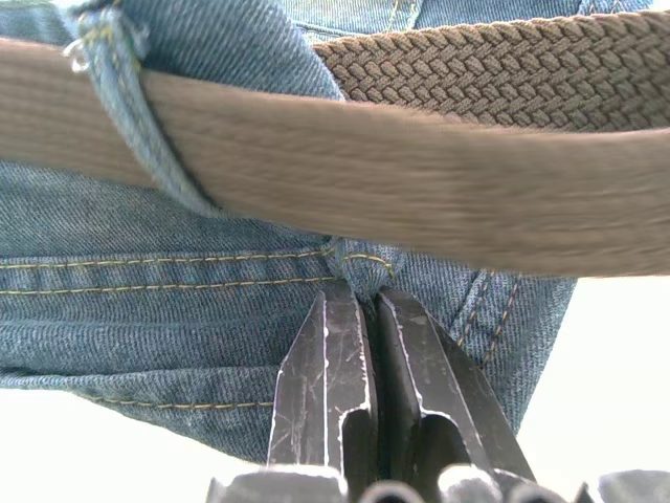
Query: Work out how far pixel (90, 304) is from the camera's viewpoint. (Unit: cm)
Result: About 10.4 centimetres from the camera.
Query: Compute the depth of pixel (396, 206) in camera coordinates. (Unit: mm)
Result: Depth: 65 millimetres.
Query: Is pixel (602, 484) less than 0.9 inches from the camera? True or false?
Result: False.
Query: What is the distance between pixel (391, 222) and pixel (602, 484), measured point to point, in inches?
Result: approx 1.7 inches
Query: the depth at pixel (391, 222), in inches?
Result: Estimated at 2.7 inches.
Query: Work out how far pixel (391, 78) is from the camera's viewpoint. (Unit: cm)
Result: 9.1 centimetres or so.
